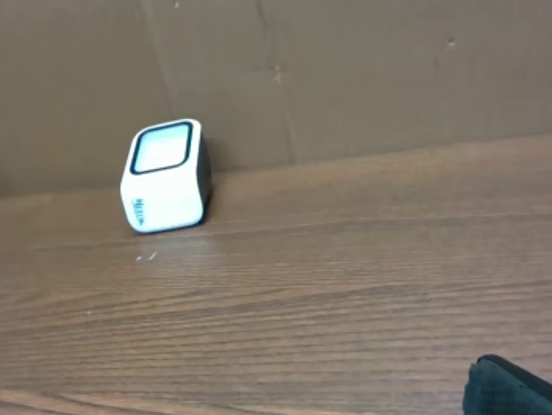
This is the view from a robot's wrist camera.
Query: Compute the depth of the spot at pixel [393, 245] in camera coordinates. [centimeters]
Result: Its depth is about 45.1cm.
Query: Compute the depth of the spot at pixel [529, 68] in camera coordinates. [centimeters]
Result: Its depth is about 54.4cm.
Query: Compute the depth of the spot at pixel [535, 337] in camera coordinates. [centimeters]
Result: Its depth is about 33.4cm.
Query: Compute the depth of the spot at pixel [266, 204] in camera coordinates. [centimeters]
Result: Its depth is about 57.2cm.
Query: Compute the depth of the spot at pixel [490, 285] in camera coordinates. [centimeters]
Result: Its depth is about 38.4cm.
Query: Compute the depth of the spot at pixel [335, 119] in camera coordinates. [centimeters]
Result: Its depth is about 61.6cm.
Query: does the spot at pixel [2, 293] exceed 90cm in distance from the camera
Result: no
